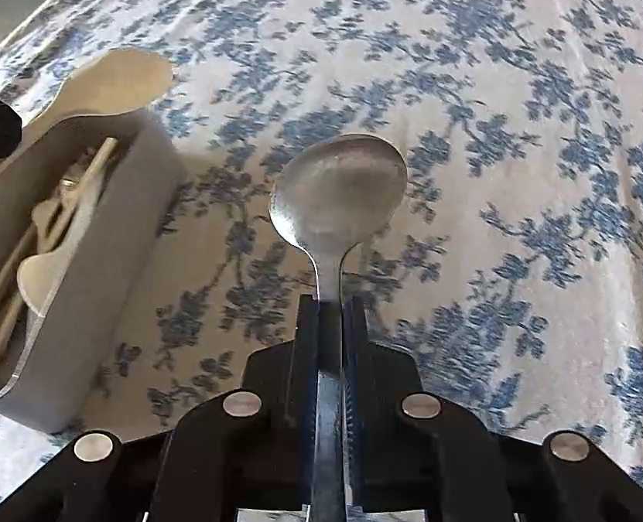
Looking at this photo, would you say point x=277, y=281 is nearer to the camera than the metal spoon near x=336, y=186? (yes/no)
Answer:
No.
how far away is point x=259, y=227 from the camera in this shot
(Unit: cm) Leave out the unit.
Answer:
27.2
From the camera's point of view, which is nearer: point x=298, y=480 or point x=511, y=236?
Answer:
point x=298, y=480
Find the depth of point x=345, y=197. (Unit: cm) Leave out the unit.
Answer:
14.3
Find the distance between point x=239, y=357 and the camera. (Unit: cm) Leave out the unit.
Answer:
23.1
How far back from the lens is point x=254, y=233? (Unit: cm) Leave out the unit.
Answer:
27.1
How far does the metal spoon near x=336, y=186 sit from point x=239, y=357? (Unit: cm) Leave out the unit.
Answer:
12.0
